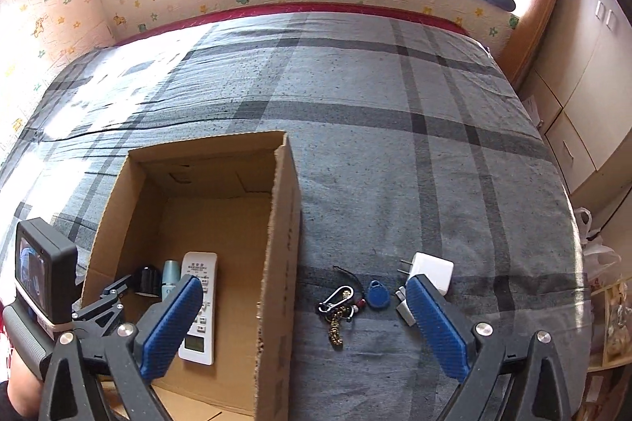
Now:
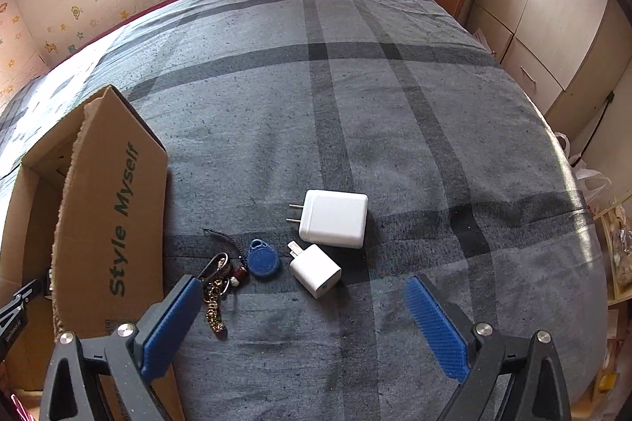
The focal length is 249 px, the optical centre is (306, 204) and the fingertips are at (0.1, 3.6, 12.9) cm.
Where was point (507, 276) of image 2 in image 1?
[522, 327]
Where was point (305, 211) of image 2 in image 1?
[414, 268]
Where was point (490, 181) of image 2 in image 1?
[523, 260]
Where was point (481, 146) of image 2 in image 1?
[523, 232]
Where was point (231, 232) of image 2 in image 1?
[355, 272]
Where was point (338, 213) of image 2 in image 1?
[435, 273]
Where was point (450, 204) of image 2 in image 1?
[496, 274]
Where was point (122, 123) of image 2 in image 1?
[291, 169]
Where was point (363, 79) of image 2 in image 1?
[452, 161]
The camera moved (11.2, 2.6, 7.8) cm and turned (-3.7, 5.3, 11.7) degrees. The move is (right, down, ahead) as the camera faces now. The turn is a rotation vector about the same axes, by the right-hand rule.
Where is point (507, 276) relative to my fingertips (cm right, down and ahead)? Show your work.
Same point in image 1: (522, 327)
Lens distortion: too large to triangulate
Estimated depth ≈ 16.3 cm
Right of the camera ≈ 18.2 cm
Down from the camera ≈ 6.4 cm
From the fingertips = (right, down, depth) − fingertips = (18.2, 6.4, 16.3) − (0.1, 3.6, 12.9) = (18.1, 2.8, 3.4) cm
Would the fingertips close on that exact spot? no
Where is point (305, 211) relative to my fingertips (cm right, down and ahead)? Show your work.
Same point in image 1: (414, 268)
Lens distortion: too large to triangulate
Estimated depth ≈ 19.7 cm
Right of the camera = (x − centre x) × depth / focal length = (305 − 306) × 19.7 / 249 = -0.1 cm
Down from the camera = (y − centre y) × depth / focal length = (211 − 204) × 19.7 / 249 = 0.6 cm
From the fingertips = (right, down, depth) − fingertips = (-0.1, 0.6, 19.7) − (0.1, 3.6, 12.9) = (-0.2, -3.0, 6.8) cm
Would the fingertips close on that exact spot? no
